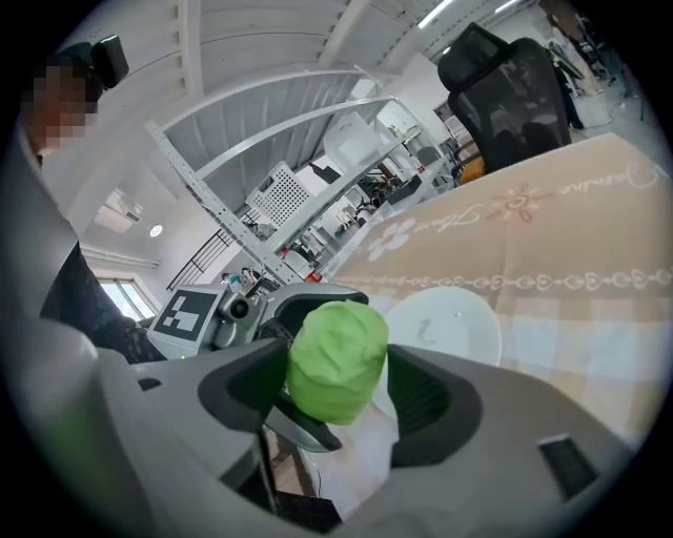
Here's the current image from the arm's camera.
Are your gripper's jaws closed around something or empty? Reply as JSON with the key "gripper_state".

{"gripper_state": "closed around something"}

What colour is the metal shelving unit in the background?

The shelving unit is white.

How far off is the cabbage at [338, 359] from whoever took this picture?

Looking through the camera, the cabbage at [338, 359] is about 2.9 in away.

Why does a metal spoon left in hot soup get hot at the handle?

Metal conducts heat well, so heat travels from the soup along the spoon to the handle.

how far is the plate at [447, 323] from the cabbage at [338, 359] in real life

In the real scene, the cabbage at [338, 359] and the plate at [447, 323] are separated by 5.5 in, point to point.

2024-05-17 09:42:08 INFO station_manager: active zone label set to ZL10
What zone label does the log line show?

It shows ZL10.

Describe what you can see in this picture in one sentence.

A gripper holds a lumpy green object beside a table with a patterned cloth and a white plate, with metal shelving and a black mesh office chair in the background.

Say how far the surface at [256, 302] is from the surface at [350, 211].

Measured in 3D, the distance from the surface at [256, 302] to the surface at [350, 211] is 181.3 in.

